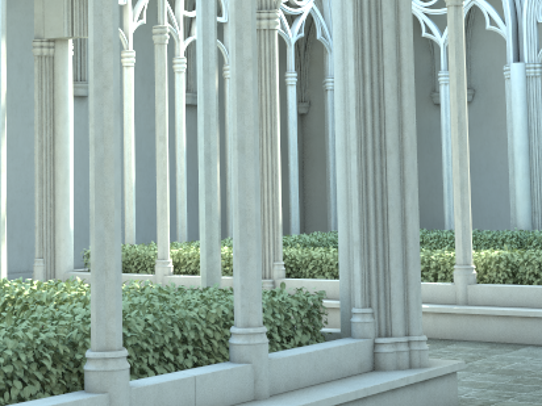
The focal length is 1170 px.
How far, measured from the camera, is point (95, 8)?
6414 millimetres

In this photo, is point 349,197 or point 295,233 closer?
point 349,197

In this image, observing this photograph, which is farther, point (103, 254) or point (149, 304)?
point (149, 304)

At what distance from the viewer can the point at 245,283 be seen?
746 cm

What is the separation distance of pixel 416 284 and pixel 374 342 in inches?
20.7

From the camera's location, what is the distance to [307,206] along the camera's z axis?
98.9 feet

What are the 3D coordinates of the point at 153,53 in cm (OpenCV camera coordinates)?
(-260, -331, 2559)

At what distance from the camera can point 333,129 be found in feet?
77.9

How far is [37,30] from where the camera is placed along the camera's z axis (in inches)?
684

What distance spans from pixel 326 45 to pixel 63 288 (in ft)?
48.0

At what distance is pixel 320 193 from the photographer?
29.9 m

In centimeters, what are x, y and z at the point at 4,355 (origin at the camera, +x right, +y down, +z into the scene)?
(-143, 81, 634)

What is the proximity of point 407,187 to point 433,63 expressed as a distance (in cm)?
1958

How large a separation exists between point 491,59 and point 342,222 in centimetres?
1900

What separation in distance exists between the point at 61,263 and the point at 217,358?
392 inches

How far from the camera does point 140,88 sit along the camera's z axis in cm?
2523

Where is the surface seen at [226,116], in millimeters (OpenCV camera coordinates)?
(-798, -1572, 21051)

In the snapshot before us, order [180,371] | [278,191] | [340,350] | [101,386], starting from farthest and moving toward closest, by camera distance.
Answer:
1. [278,191]
2. [340,350]
3. [180,371]
4. [101,386]

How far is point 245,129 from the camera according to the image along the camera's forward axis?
7.46 meters

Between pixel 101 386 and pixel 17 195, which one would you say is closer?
pixel 101 386

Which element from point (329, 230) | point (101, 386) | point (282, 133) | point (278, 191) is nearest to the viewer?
point (101, 386)

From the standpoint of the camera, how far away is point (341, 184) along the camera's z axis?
29.2 ft

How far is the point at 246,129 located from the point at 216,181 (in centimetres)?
237
